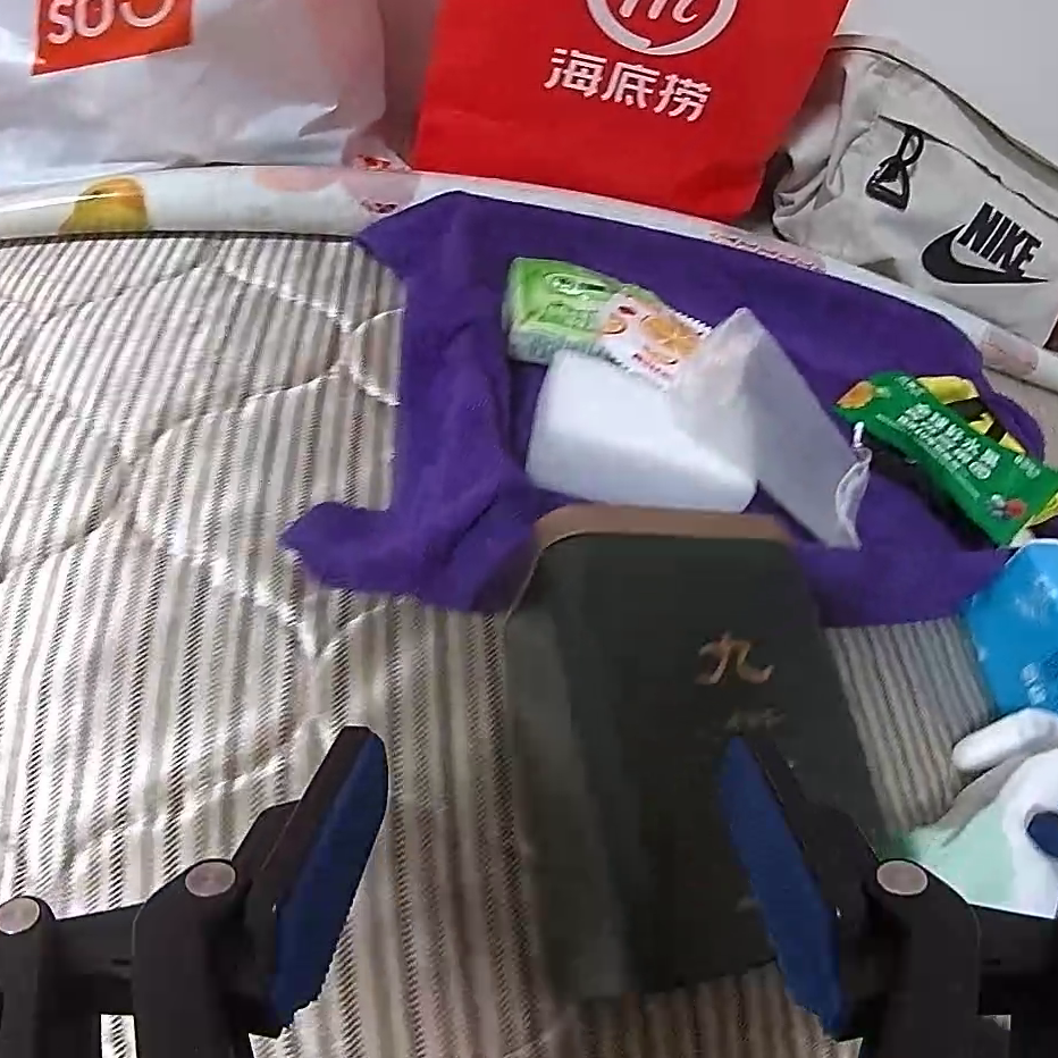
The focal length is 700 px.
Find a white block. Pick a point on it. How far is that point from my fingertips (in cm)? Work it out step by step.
Where the fingertips would meet: pixel (553, 745), depth ≈ 13.1 cm
White block: pixel (634, 446), depth ≈ 23.7 cm
Ahead = object depth - fingertip depth = 23.7 - 13.1 = 10.6 cm
Right of the fingertips ≈ 2.7 cm
Down from the fingertips ≈ -7.5 cm
Straight-line distance = √(ahead² + right² + down²) = √(10.6² + 2.7² + (-7.5)²) = 13.3 cm
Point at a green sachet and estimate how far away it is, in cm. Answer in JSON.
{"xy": [954, 455], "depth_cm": 30.3}
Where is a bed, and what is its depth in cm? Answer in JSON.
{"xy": [34, 502], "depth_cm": 19.8}
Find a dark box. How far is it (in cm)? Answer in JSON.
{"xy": [668, 750], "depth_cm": 14.8}
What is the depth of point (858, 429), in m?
0.330
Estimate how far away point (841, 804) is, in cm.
15.0
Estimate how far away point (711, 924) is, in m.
0.127
